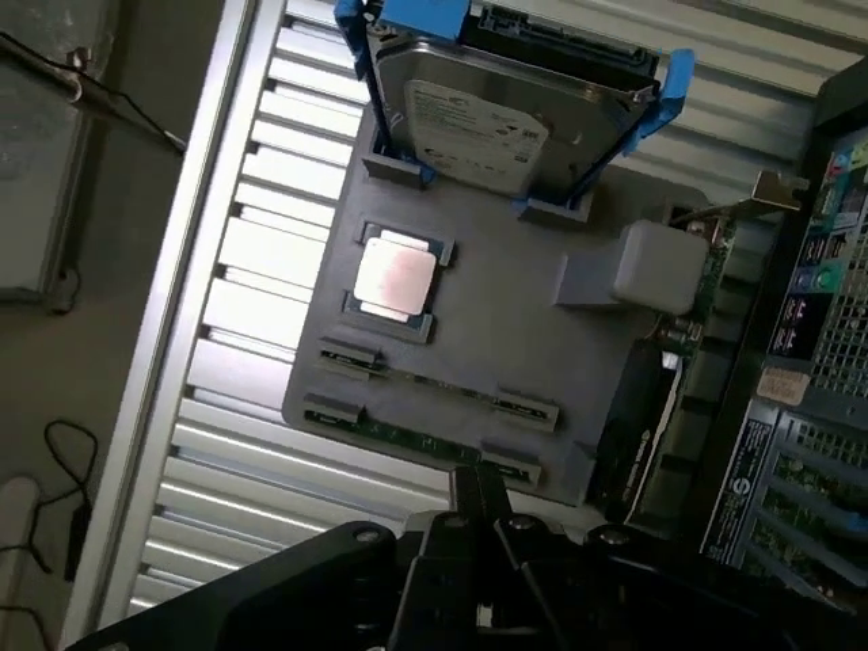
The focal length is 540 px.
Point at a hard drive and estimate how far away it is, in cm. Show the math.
Pixel: (517, 109)
Endpoints: (372, 63), (628, 138)
Span in the image = √((628 - 372)² + (138 - 63)²) = 267 px
Real span ≈ 10.1 cm
Depth = focal length × real span / span in the image = 540 × 10.1 / 267 = 20.4 cm
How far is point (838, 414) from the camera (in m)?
0.24
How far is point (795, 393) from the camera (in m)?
0.28
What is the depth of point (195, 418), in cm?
34.1
